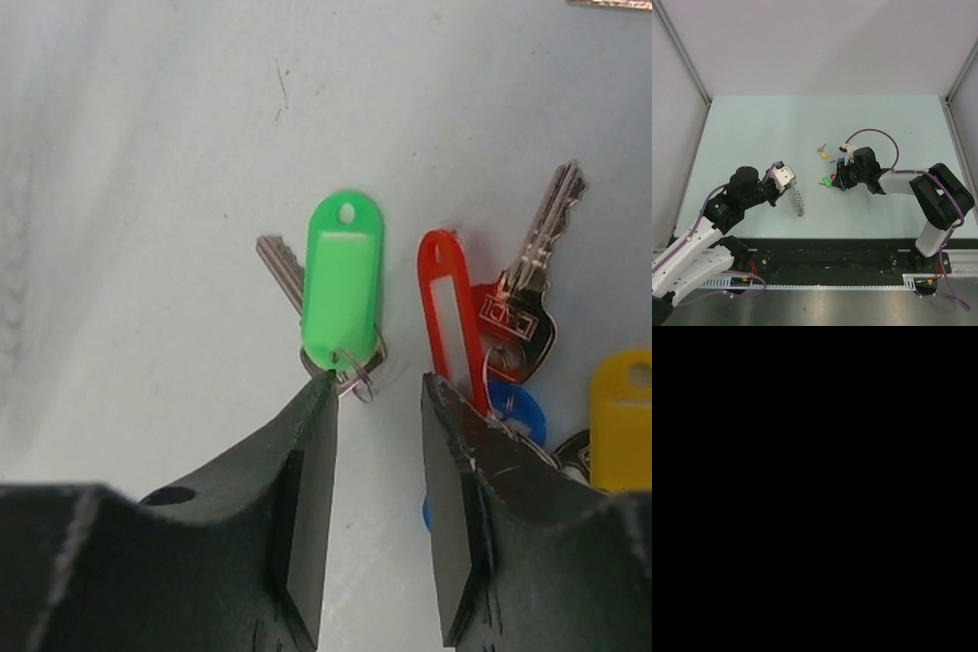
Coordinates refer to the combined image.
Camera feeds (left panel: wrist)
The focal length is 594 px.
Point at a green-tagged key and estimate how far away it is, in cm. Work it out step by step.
Pixel: (344, 275)
Endpoints: (338, 372), (348, 191)
Size in pixels = sqrt((348 - 338)^2 + (372 - 191)^2) = 181 px
True size: about 5.0 cm
Distance from the camera = focal length * true size / size in pixels = 594 * 5.0 / 181 = 16.4 cm
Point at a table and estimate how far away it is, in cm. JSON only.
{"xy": [91, 150], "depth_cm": 20.8}
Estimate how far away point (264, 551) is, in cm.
6.2
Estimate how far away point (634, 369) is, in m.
0.13
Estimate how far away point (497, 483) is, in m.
0.08
